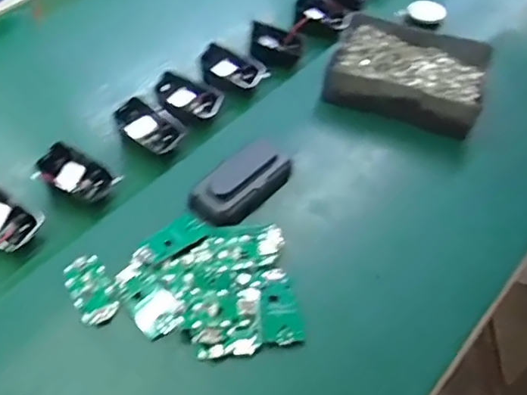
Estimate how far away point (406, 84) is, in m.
0.585
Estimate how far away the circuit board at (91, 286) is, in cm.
46.0
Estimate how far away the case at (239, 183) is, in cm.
51.5
